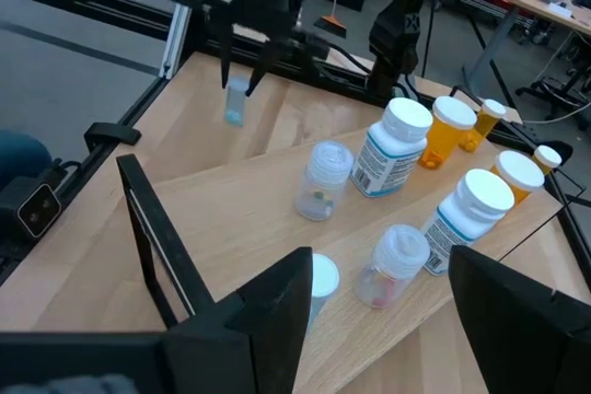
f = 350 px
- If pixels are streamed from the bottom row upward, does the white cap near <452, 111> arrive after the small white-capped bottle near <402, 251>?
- yes
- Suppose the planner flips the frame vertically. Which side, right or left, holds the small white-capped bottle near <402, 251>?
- right
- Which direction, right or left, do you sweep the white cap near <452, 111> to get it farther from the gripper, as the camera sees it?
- right
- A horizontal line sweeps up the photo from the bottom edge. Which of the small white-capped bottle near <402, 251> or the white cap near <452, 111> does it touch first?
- the small white-capped bottle
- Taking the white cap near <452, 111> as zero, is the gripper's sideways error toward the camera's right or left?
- left
